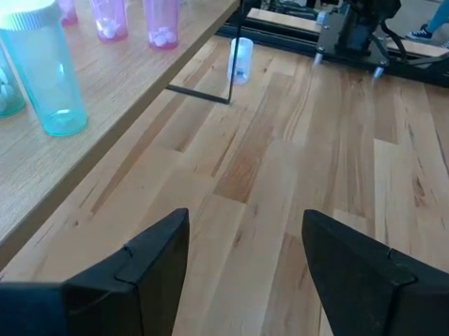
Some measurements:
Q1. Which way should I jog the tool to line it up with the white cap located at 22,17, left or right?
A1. Left!

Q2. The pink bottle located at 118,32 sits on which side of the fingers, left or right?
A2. Left.

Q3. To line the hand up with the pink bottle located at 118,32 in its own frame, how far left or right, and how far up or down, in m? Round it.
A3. 0.09 meters left and 0.08 meters up.

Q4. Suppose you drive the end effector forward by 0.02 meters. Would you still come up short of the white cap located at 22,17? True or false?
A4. True.

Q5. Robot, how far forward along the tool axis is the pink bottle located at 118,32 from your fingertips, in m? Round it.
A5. 0.16 meters forward.

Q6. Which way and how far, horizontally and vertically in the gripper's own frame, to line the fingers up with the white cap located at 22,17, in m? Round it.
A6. 0.09 meters left and 0.07 meters up.

